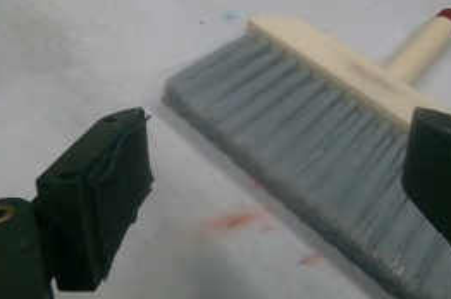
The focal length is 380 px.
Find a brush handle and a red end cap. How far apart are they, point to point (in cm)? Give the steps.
Brush handle: at (429, 43), depth ~ 25.0 cm
Red end cap: at (450, 12), depth ~ 28.5 cm
Offset across the image ~ 4.5 cm
Depth offset = 28.5 - 25.0 = 3.5 cm
Distance = sqrt(offset across the image**2 + depth offset**2) = sqrt(4.5**2 + 3.5**2) = 5.7 cm
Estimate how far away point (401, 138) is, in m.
0.178
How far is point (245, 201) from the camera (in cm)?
15.5
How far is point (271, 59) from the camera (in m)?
0.196
